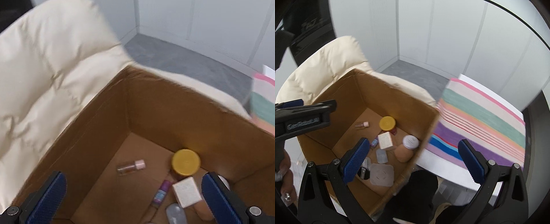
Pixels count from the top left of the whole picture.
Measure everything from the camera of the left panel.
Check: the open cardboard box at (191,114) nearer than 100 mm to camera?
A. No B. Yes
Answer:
A. No
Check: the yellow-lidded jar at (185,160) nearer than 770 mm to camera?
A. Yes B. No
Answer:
A. Yes
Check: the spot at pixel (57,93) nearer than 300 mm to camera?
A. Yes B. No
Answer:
B. No
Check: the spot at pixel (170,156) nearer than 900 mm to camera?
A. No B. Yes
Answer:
B. Yes
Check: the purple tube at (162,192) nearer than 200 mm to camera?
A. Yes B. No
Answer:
B. No
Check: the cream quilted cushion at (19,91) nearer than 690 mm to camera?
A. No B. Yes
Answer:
B. Yes
